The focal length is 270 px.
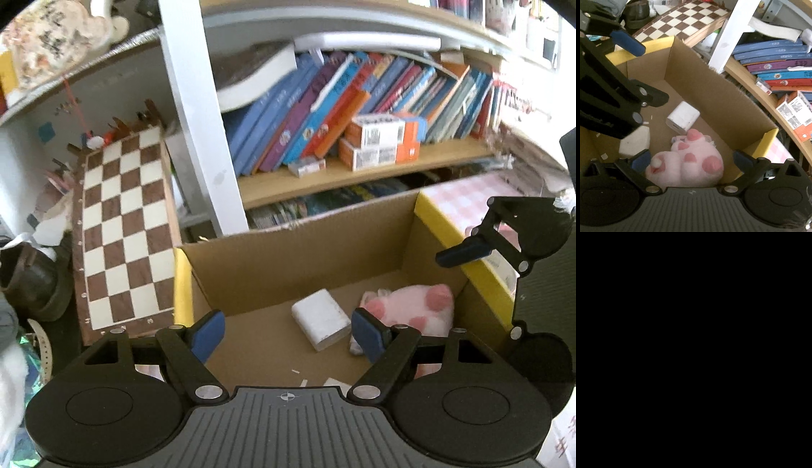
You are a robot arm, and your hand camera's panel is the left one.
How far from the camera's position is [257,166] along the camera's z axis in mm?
420

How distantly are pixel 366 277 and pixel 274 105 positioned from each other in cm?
27.9

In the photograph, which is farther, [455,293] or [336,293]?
[336,293]

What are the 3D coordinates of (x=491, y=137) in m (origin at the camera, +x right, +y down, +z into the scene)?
(0.508, -0.280, 0.493)

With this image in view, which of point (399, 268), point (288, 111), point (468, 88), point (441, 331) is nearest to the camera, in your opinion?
point (441, 331)

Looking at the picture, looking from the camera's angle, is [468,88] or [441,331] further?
[468,88]

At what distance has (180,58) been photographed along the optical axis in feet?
0.682

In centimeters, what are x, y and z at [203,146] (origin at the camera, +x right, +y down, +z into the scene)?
(-9.9, -11.8, 28.5)

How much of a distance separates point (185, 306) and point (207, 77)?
0.228 m

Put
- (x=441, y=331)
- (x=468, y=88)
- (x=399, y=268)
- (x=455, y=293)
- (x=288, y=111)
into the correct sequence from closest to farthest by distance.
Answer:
(x=441, y=331) → (x=455, y=293) → (x=399, y=268) → (x=288, y=111) → (x=468, y=88)

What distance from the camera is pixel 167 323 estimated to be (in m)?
0.247

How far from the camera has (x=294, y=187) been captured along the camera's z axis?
0.399 metres

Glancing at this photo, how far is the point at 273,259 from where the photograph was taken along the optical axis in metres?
0.248

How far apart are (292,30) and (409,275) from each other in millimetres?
511

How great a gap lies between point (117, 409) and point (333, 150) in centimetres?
45.8

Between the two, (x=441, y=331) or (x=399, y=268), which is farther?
(x=399, y=268)

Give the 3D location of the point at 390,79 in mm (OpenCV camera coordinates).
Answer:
(177, -294, 378)

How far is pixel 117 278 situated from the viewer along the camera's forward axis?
254 mm

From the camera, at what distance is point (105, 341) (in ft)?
0.251

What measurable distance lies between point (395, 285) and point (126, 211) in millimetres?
336

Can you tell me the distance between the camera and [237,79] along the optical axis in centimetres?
28.6

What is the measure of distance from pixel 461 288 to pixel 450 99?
45.7 centimetres

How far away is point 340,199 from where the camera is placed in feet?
1.675
